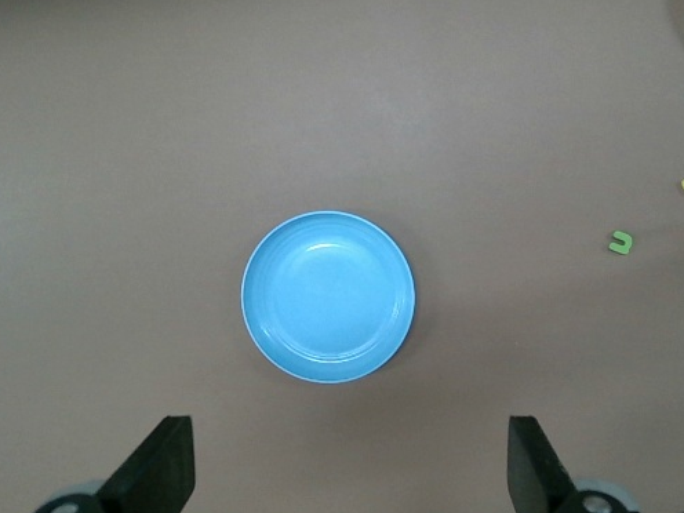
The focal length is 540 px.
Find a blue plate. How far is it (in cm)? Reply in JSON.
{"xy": [328, 288], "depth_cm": 62.3}
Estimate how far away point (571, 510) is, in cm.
10.4
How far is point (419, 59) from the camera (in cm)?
61.5
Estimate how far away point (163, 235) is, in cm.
62.9
